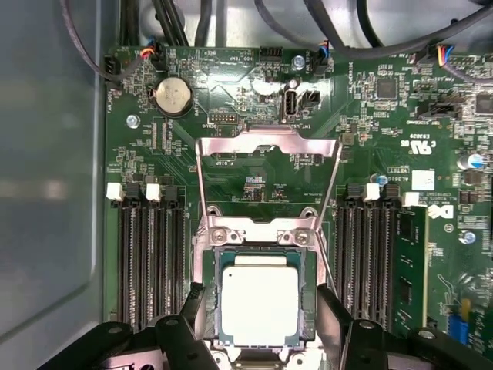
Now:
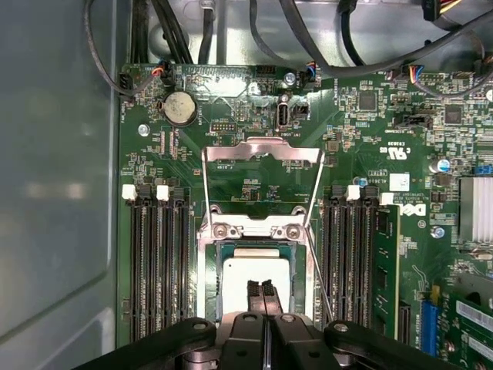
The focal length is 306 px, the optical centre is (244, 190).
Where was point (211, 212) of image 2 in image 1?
[209, 214]
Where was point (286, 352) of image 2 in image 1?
on the gripper
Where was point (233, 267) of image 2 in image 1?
[234, 276]
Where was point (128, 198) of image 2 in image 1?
[113, 198]
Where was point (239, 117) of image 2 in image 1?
[240, 106]
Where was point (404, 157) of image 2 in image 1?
[429, 152]
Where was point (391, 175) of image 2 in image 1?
[414, 172]
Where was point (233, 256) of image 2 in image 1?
[234, 264]
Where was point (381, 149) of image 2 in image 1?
[402, 143]
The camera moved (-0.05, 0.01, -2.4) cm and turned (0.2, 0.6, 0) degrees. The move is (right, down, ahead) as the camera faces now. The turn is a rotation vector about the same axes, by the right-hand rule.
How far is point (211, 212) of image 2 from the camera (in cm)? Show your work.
Match in image 1: (209, 214)
Lens distortion: small
Without the rotation = (209, 214) rotated by (-0.2, -0.6, 0) degrees = (206, 215)
Disparity in x = 206 - 211 = -5 px, too small to triangulate
Estimated depth ~ 20.1 cm
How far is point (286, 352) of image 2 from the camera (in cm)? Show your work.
Match in image 1: it moves with the camera, so can't triangulate
Estimated depth ~ 9.2 cm
